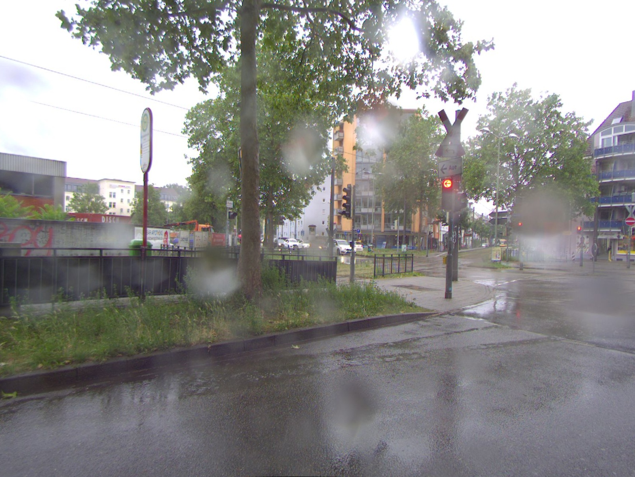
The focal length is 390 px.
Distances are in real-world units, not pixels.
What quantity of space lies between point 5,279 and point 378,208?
6376 centimetres

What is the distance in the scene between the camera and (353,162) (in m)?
67.4

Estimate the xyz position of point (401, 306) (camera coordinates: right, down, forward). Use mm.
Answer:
(1799, 1411, 8507)

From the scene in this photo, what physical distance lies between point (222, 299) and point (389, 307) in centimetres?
352

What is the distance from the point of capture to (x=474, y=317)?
7.75 metres

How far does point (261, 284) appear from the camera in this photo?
7.29 m

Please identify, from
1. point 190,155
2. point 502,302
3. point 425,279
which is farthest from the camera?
point 502,302

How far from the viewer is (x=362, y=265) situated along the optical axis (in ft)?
70.2

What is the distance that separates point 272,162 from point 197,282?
2088cm

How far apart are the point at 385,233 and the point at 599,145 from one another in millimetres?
31450

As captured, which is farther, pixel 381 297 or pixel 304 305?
pixel 381 297

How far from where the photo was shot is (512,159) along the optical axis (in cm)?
3986

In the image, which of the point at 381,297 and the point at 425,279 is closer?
the point at 381,297

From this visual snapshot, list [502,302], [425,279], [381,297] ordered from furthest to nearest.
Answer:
[502,302]
[425,279]
[381,297]

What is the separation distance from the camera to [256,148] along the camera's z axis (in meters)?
7.21

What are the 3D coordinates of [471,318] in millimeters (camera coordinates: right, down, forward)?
(2986, 1489, 7750)

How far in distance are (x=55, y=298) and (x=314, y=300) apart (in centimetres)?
456

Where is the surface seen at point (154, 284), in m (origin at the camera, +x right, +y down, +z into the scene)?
(-3.12, 0.85, 7.35)

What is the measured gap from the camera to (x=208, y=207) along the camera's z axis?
5505 centimetres

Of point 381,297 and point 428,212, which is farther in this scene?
point 428,212

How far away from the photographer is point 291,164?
26490 mm

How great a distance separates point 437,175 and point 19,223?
15.0 meters

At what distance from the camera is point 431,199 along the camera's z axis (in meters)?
10.9
